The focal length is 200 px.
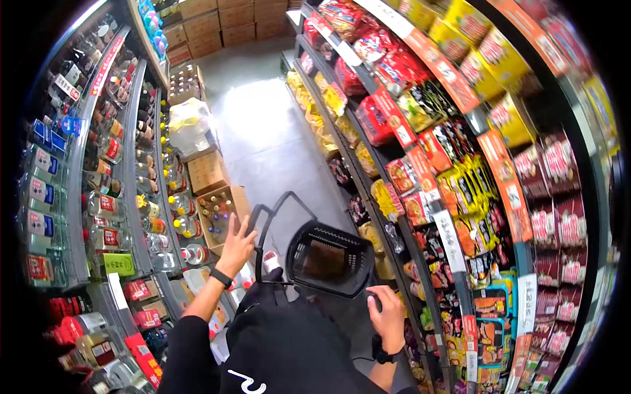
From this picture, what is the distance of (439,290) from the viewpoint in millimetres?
764

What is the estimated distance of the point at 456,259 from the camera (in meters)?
0.601

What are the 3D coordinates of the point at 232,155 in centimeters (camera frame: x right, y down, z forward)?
(-67.0, -36.1, 150.2)

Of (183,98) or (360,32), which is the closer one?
(360,32)

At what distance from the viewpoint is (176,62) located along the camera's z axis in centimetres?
157.1

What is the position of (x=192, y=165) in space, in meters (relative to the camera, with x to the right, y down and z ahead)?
(-0.827, -0.235, 1.149)

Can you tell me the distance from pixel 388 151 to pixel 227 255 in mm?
830

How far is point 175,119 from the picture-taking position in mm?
870

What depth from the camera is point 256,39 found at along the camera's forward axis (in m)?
1.853

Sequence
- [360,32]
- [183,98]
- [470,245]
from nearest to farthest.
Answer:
[470,245] < [360,32] < [183,98]

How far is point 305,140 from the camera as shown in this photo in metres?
1.580

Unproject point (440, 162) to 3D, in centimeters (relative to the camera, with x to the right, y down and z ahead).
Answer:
(42.5, -12.9, 58.8)

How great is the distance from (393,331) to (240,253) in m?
0.429

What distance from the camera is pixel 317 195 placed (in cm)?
155.8

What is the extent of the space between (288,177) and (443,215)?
116.9cm

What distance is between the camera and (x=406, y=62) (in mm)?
582

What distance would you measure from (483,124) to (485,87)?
0.371 feet

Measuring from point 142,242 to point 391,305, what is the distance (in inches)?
29.53

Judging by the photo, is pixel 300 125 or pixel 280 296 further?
pixel 300 125

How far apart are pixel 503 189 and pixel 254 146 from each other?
1577 millimetres

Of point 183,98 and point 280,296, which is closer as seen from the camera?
point 280,296

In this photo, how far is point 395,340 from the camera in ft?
1.152

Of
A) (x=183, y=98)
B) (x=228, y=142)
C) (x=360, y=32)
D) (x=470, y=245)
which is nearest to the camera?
(x=470, y=245)
